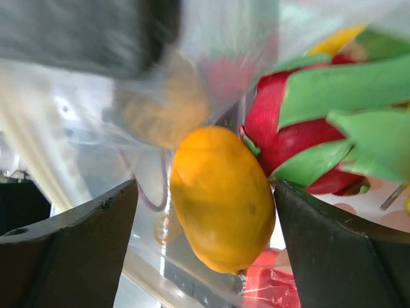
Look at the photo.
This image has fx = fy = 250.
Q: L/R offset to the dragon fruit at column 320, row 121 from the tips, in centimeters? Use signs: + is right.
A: 5.9
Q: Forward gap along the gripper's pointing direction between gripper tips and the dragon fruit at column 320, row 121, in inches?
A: 0.4
